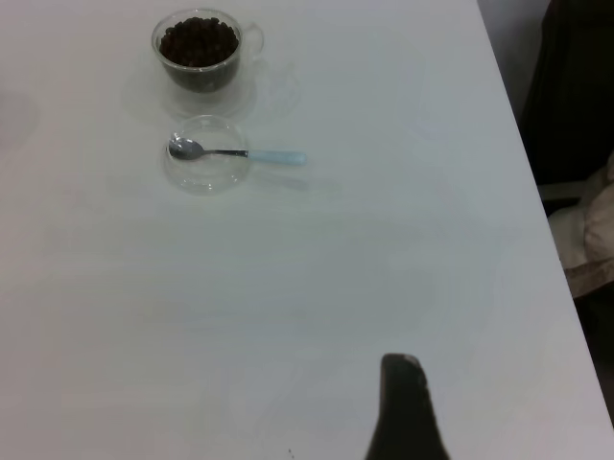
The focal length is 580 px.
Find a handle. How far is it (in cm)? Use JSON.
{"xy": [295, 158], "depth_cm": 57.3}
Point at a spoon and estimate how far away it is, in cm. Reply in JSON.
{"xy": [184, 149], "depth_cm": 57.4}
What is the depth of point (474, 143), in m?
0.592
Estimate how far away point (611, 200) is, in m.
0.813
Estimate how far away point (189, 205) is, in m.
0.544
